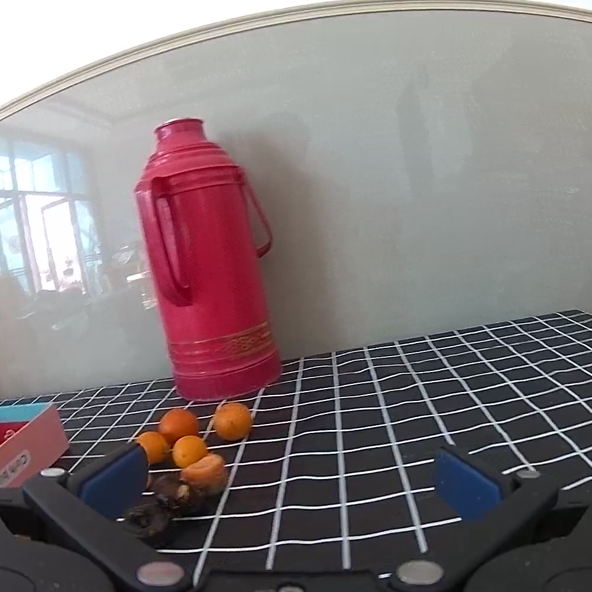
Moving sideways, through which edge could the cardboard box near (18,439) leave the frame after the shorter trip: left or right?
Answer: left
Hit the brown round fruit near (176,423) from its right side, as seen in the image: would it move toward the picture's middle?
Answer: no
